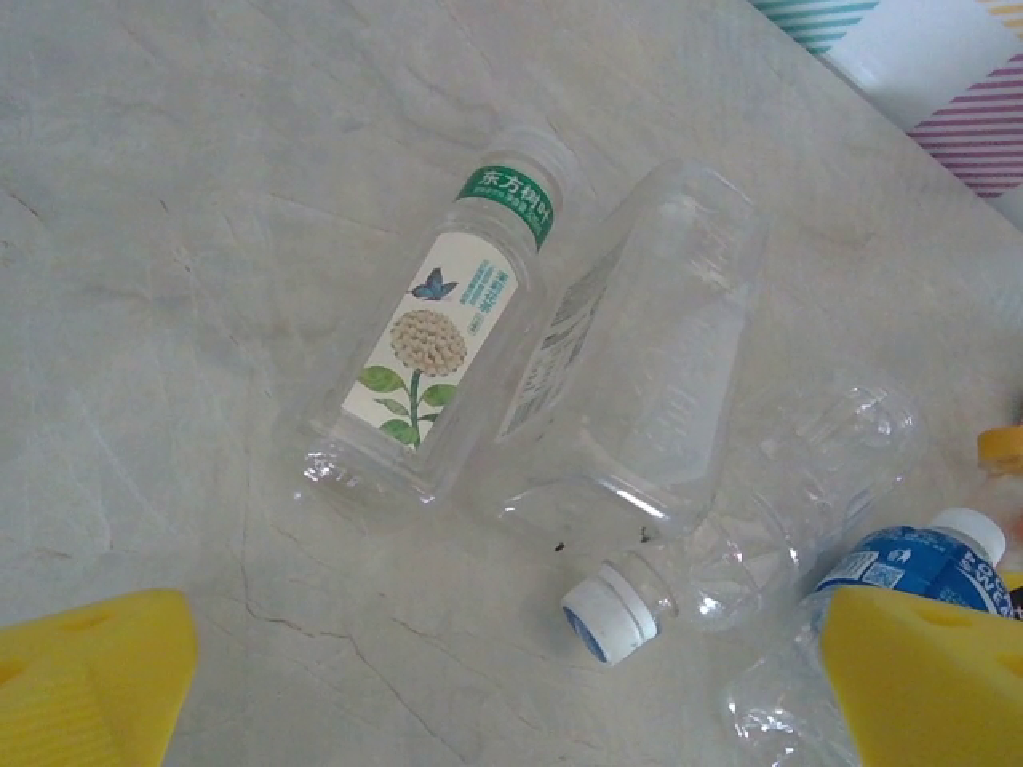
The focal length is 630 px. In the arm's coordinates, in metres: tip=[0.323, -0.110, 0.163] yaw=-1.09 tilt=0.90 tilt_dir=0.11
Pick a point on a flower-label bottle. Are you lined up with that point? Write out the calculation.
Flower-label bottle: pixel (435, 357)
Spot straight below the gripper: (333, 623)
Error right in the picture ≈ 0.013 m
Error up in the picture ≈ 0.078 m
Picture right, in the arm's axes = (cos(yaw), sin(yaw)) = (cos(-1.09), sin(-1.09)) = (0.462, -0.887)
Picture up, in the arm's axes = (-sin(yaw), cos(yaw)) = (0.887, 0.462)
Move = error right × picture right + error up × picture up = 0.013 × (0.462, -0.887) + 0.078 × (0.887, 0.462) = (0.075, 0.025) m
Goal = tip + move = (0.323, -0.110) + (0.075, 0.025) = (0.398, -0.085) m
Length of the move = √(0.075² + 0.025²) = 0.079 m
Lined up (within 0.02 m)? 0.079 ≥ 0.02, so no
